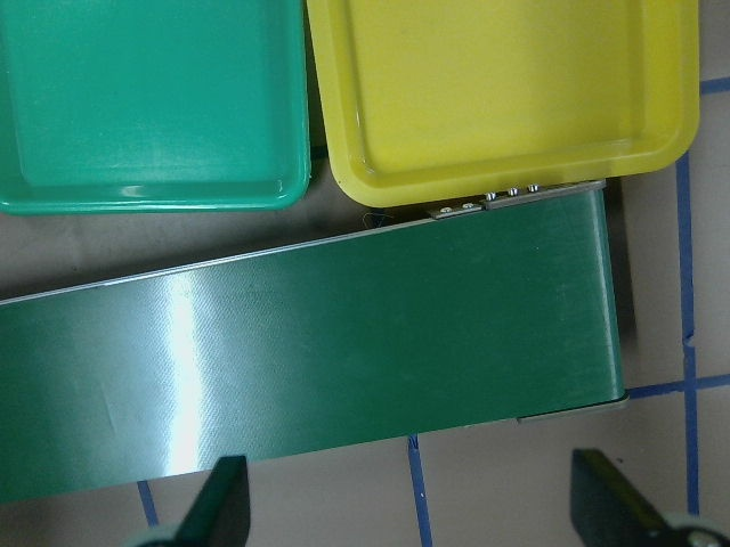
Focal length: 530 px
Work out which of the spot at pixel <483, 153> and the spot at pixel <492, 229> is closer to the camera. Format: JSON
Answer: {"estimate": "spot at pixel <492, 229>"}
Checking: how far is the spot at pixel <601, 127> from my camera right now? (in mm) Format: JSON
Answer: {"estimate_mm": 404}
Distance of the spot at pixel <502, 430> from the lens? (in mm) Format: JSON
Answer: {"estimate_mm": 457}
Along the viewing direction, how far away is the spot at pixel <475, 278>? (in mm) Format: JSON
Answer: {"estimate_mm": 362}
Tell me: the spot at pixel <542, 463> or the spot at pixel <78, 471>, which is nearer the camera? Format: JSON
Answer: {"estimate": "spot at pixel <78, 471>"}
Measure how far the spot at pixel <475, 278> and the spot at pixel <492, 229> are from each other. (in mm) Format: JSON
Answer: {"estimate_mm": 35}
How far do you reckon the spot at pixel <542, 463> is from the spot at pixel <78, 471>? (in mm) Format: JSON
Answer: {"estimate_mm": 374}
